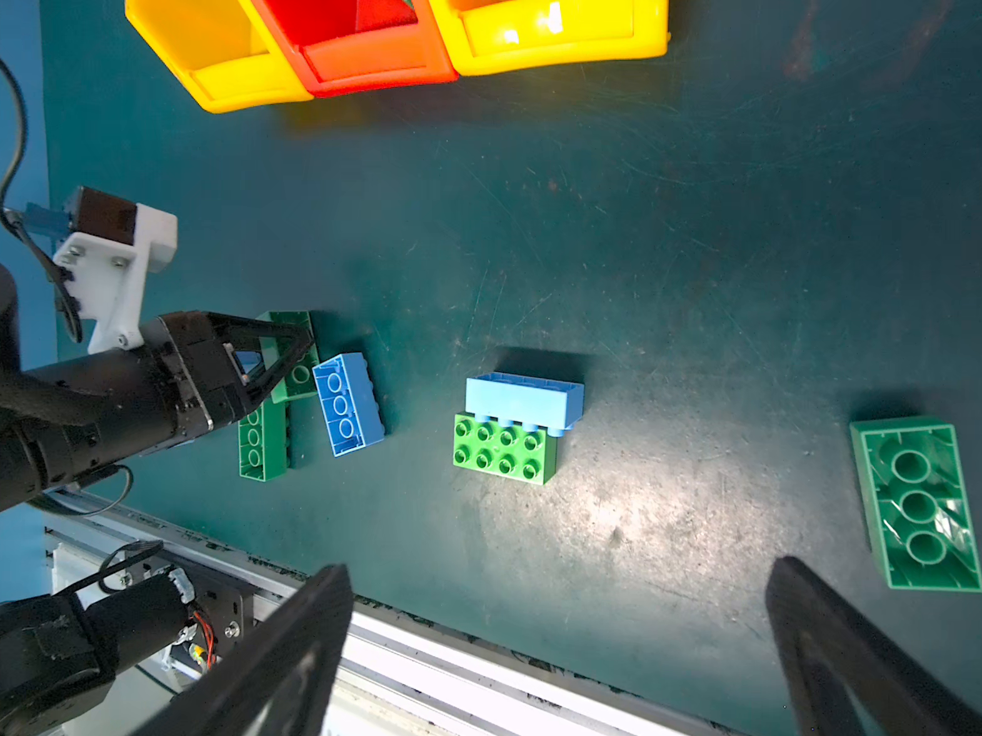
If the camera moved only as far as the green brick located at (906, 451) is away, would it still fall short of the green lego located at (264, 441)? yes
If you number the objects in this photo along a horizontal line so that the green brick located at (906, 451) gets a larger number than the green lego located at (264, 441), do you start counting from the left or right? left
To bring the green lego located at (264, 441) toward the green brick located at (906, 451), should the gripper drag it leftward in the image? no
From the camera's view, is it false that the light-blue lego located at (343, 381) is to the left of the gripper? no
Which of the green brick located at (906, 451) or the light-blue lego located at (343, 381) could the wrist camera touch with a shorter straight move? the green brick
